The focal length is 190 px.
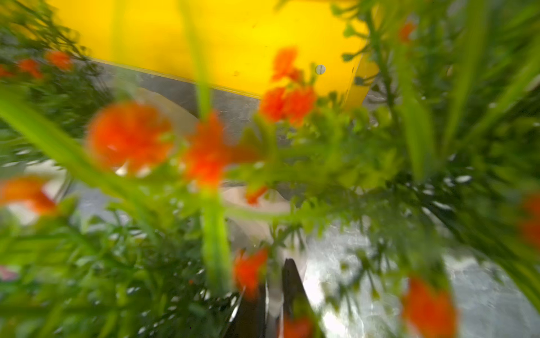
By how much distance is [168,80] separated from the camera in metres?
0.238

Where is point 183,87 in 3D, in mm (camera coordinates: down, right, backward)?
(-88, -108, -233)

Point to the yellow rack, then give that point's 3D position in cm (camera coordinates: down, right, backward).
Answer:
(204, 38), at (-13.7, -7.7, -22.0)

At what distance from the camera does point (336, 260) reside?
175 millimetres

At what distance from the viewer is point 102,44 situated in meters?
0.259

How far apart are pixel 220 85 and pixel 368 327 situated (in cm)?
26.0

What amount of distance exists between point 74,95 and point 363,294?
0.247 metres

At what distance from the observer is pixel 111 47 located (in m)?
0.255

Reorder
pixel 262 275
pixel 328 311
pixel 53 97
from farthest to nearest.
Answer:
1. pixel 328 311
2. pixel 53 97
3. pixel 262 275

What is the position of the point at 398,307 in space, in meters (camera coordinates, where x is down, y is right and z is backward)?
(0.113, 0.108, -0.161)

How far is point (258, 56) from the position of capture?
0.202 meters

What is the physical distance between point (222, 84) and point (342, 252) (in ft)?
0.662

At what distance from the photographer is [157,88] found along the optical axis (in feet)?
0.790

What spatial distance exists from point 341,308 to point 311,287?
0.097ft

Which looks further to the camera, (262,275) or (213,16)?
(213,16)

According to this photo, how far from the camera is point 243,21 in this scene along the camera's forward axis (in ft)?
0.687

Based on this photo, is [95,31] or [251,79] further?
[95,31]

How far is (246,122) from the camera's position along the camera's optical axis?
8.23 inches
